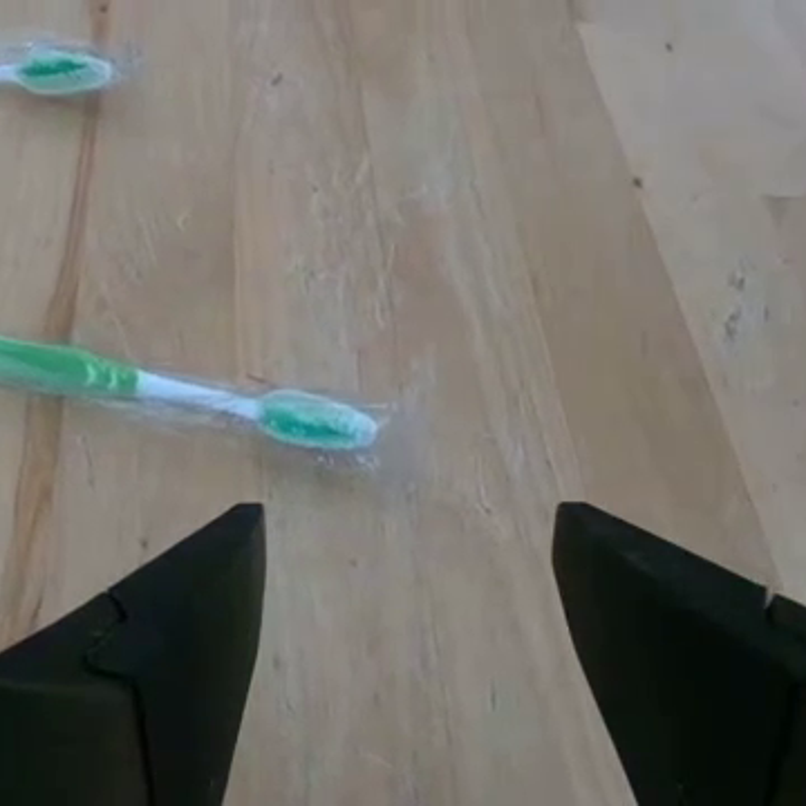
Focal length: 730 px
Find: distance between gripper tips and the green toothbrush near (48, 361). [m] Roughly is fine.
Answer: 0.13 metres
